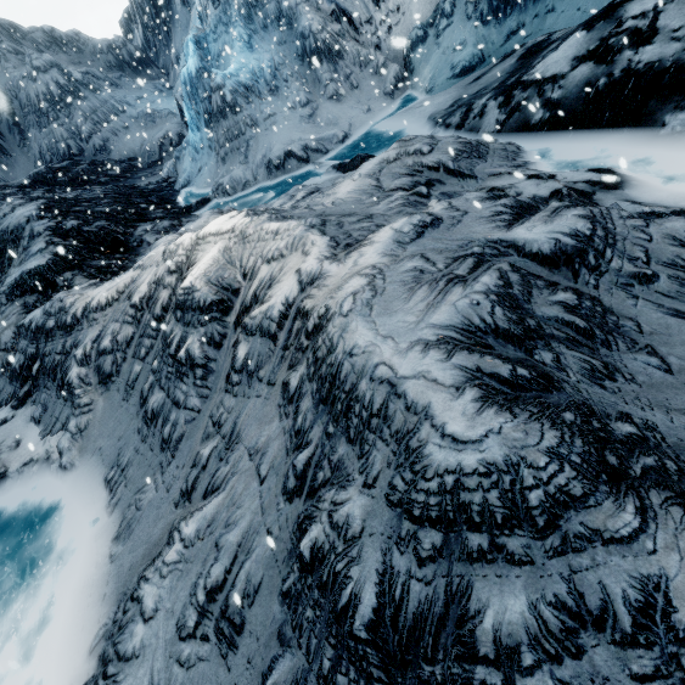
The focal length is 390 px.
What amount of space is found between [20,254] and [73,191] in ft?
26.4

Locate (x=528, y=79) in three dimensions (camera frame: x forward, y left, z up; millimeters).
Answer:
(7426, -3547, 5037)

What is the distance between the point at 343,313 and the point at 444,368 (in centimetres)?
97

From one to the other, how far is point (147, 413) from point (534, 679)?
4.64 metres

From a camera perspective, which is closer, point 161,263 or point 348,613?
point 348,613

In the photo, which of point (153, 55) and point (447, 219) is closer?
point (447, 219)

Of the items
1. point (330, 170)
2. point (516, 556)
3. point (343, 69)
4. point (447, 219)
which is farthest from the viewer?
point (343, 69)

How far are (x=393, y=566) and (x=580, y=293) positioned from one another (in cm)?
243

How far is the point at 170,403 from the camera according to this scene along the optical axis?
4686 millimetres

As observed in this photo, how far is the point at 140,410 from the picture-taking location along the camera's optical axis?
5.25 m

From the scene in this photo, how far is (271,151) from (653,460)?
12289 millimetres

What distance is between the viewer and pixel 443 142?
6.81 meters

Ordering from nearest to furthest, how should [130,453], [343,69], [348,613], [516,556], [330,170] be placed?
[516,556] < [348,613] < [130,453] < [330,170] < [343,69]

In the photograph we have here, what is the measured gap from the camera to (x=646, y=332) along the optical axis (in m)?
2.94

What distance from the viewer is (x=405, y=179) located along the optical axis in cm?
637

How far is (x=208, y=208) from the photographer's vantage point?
12532 mm

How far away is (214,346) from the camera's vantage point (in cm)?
462

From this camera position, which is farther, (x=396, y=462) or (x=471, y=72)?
(x=471, y=72)

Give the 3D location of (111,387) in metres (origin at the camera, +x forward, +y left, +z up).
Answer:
(6.04, 3.68, -0.71)

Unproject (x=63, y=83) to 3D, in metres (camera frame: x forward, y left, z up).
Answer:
(21.52, 16.45, 15.29)

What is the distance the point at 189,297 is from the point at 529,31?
1139cm

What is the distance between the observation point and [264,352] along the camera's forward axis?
13.0 feet

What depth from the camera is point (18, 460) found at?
20.4 ft
